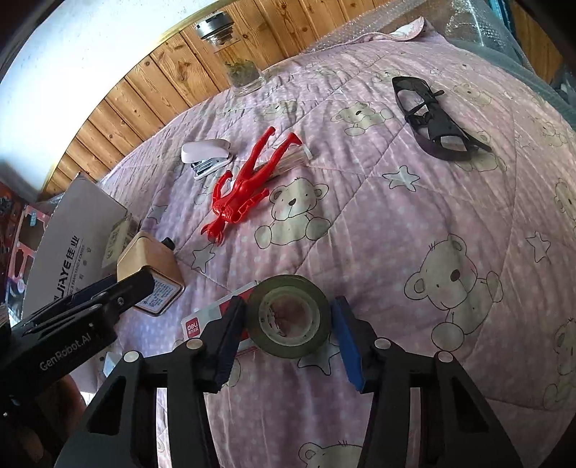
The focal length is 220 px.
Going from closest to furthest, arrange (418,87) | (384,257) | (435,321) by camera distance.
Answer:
(435,321), (384,257), (418,87)

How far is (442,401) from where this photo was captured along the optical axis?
1.66 inches

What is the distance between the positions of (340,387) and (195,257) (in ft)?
0.51

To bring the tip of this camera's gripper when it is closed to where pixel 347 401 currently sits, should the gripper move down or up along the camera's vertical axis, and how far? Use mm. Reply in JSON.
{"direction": "down", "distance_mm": 48}

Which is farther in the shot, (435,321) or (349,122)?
(349,122)

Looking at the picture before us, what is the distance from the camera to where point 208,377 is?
0.207ft

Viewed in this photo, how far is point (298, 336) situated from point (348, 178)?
11.9 centimetres

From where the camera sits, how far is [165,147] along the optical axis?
0.37 meters

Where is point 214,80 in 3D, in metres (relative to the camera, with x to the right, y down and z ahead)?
(-0.180, -0.404, 0.416)

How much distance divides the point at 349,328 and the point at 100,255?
0.33 m

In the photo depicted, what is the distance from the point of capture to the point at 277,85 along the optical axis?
0.31 m

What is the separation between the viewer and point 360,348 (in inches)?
2.93

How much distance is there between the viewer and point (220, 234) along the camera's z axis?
17.8 cm

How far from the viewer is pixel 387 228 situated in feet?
0.43

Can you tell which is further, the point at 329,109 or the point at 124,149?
the point at 124,149

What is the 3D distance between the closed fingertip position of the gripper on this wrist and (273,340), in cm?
2.6

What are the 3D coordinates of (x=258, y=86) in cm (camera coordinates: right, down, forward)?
(-5.5, -29.7, 34.0)

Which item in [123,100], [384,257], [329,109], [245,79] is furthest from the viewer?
[123,100]

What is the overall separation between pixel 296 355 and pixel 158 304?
0.413 ft

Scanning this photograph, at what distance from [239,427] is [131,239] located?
0.25 meters

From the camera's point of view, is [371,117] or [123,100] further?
[123,100]

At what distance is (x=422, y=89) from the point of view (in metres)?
0.15

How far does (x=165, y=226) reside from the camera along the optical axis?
0.751ft

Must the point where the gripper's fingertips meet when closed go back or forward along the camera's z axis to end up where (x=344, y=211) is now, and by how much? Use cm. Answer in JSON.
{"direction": "forward", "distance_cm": 2.0}

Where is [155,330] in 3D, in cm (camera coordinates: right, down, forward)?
(-12.0, 7.9, 16.5)

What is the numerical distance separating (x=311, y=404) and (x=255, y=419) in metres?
0.04

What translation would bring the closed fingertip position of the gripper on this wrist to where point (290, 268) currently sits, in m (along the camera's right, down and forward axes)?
(0.001, -0.020, 0.015)
